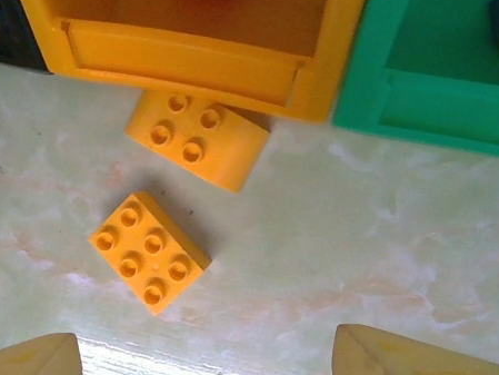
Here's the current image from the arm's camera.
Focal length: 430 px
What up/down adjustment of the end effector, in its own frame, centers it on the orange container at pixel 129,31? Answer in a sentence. In gripper coordinates, the vertical correction needed to align with the orange container at pixel 129,31 is 2.1in up.
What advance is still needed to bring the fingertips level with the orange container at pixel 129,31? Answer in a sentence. Along the tool axis, the orange container at pixel 129,31 sits beyond the tool tip by 4.1in.
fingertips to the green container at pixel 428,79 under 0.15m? Yes.
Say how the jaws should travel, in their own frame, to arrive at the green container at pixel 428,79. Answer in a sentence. In the end effector's own frame, reaching the green container at pixel 428,79 takes a move of 2.9in right, 1.7in up and 2.9in forward.
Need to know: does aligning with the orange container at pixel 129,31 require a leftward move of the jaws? Yes.
